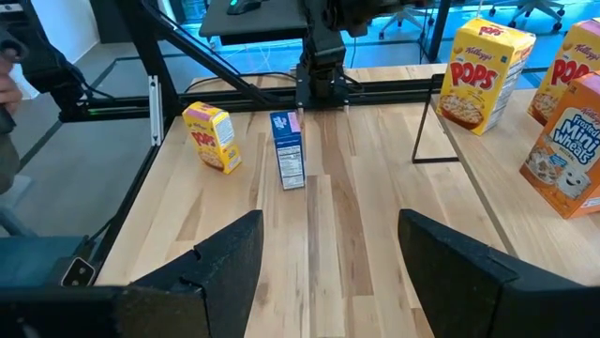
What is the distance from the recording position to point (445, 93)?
0.420 m

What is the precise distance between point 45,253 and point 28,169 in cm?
173.9

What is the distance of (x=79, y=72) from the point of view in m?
0.707

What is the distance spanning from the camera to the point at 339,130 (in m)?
0.670

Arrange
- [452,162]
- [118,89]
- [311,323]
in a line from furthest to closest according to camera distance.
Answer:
1. [118,89]
2. [452,162]
3. [311,323]

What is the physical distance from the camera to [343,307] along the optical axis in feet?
1.317

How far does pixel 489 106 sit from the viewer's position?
0.370 meters

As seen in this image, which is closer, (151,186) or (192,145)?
(151,186)

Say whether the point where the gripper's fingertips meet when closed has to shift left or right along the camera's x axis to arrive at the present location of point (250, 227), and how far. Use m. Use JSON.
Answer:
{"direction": "left", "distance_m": 0.027}

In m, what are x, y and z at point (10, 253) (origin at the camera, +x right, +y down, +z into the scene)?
(-0.635, 0.182, 0.649)

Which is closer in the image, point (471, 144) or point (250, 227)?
point (250, 227)

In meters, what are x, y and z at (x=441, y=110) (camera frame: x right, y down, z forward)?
(0.198, -0.086, 0.442)

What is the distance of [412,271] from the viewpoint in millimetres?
94

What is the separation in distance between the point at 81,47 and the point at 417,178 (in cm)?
380.2

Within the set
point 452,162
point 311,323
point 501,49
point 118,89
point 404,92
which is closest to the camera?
point 501,49

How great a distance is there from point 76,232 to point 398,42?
9.621 feet

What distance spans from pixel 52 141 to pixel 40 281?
199.4 centimetres

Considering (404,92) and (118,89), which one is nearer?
(404,92)

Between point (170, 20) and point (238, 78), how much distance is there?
17.5 cm

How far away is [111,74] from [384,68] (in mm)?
2858

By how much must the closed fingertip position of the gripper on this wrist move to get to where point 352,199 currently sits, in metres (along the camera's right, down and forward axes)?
(0.072, 0.034, 0.421)

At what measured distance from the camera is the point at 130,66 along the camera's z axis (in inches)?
113.14

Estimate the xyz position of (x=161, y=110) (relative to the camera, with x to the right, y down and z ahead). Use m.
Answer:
(-0.325, -0.133, 0.684)

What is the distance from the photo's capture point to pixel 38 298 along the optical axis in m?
0.036

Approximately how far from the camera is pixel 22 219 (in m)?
1.615

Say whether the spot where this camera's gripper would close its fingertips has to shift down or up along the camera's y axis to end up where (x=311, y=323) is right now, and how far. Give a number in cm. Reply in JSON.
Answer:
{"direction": "down", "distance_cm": 17.9}

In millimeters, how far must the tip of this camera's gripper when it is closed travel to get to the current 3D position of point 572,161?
301
